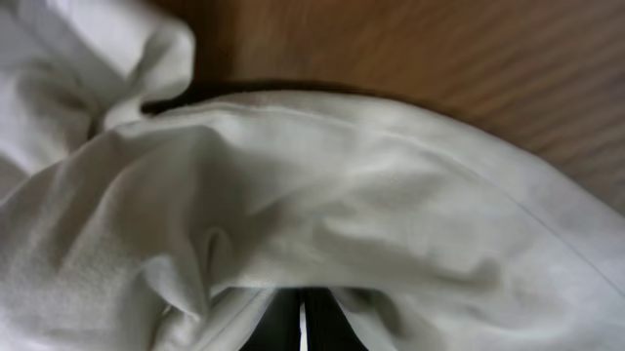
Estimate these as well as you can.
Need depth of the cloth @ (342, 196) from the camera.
86 millimeters.
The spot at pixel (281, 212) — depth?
92 millimeters.
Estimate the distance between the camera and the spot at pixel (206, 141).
88 millimeters.
